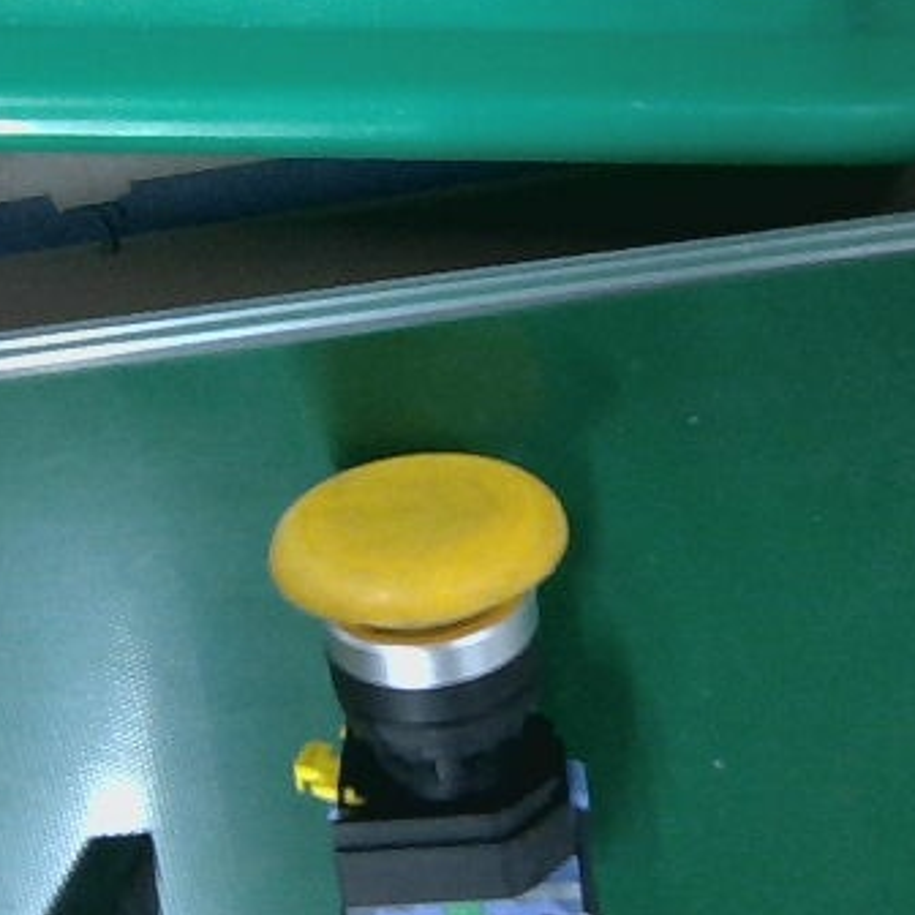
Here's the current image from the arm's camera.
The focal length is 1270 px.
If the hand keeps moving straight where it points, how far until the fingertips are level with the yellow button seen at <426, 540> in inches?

~0.5 in.

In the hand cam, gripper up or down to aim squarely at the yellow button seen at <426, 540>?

Up.

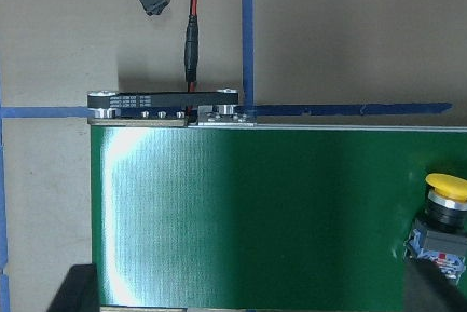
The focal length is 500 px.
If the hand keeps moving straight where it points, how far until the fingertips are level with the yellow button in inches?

~8.4 in.

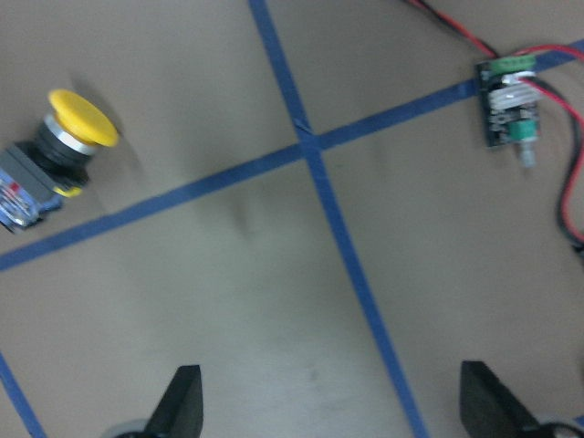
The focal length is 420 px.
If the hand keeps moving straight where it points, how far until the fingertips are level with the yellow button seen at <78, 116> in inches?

~2.7 in.

